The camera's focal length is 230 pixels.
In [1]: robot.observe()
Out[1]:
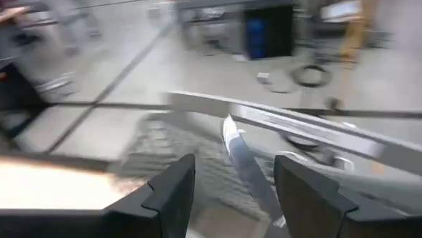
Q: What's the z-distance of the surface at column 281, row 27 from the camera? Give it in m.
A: That's 2.16 metres.
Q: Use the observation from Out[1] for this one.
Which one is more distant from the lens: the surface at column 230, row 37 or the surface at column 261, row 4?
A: The surface at column 230, row 37 is the more distant one.
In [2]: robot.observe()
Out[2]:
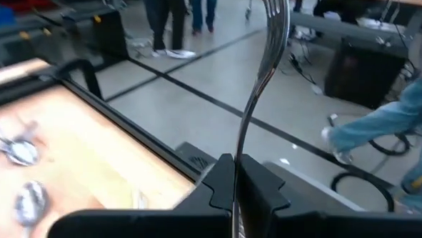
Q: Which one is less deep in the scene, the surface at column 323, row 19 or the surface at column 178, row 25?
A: The surface at column 323, row 19, I think.
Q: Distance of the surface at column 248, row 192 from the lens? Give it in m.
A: Depth: 0.08 metres.
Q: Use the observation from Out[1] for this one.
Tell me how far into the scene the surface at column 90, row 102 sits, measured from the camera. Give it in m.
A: The surface at column 90, row 102 sits about 2.30 metres away.
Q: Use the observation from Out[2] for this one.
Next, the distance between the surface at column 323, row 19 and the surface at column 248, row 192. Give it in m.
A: Just about 2.50 metres.
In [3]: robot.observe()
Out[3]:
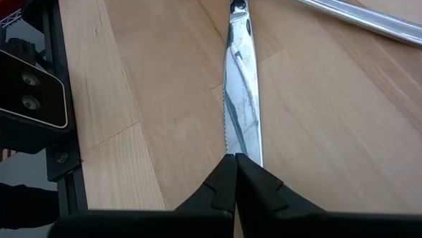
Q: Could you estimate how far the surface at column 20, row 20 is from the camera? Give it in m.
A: The camera is 0.24 metres from the surface at column 20, row 20.
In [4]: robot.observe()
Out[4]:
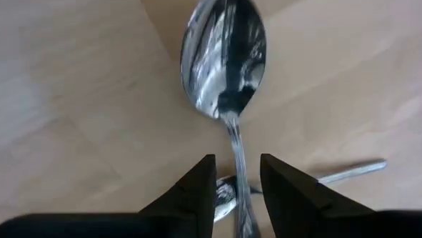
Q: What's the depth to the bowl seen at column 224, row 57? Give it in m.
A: That's 0.10 metres.
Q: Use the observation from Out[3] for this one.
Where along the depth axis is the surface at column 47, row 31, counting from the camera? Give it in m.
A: Around 0.21 metres.
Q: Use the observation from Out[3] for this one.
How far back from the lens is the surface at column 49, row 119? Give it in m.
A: 0.13 metres from the camera.
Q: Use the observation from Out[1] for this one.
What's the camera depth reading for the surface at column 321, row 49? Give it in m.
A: Looks like 2.39 metres.
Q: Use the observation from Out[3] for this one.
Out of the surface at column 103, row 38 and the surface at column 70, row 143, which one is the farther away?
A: The surface at column 103, row 38 is deeper.
